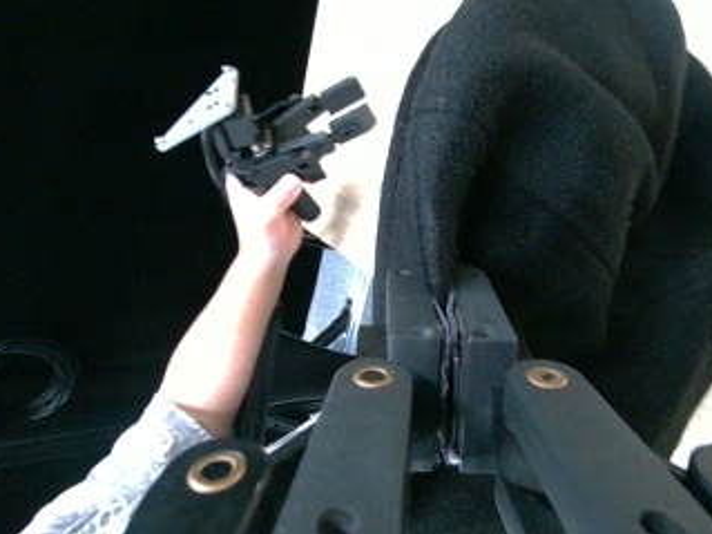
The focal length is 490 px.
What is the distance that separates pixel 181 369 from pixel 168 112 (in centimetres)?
83.8

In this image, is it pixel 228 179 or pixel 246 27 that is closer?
pixel 228 179

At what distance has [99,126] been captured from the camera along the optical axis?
111.6 centimetres

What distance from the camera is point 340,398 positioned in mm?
68

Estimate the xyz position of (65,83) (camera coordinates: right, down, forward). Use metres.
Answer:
(-0.607, -0.385, 1.057)

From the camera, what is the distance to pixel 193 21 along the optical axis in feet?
3.649

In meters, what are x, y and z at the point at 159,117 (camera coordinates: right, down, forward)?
(-0.456, -0.350, 1.163)

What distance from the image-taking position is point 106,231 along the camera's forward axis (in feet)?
4.000

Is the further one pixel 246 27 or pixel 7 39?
pixel 246 27

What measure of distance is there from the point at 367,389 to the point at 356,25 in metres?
0.538

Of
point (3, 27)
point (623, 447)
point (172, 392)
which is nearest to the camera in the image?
point (623, 447)

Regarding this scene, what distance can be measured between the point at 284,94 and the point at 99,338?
2.653 ft

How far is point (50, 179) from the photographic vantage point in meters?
1.118

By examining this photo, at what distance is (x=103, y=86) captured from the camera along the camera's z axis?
3.572 feet

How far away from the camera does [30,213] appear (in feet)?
3.696

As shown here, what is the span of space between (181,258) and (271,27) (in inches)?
24.83

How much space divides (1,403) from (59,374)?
141 mm

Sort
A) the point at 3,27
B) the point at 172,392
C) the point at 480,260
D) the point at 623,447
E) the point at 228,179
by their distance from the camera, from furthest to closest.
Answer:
the point at 3,27
the point at 172,392
the point at 228,179
the point at 480,260
the point at 623,447

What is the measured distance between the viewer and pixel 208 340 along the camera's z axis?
0.514 metres

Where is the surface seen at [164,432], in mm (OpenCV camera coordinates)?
(-189, 164, 493)

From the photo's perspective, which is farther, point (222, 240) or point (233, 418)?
point (222, 240)

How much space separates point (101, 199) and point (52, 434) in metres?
0.603

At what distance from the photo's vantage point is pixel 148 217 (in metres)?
1.250
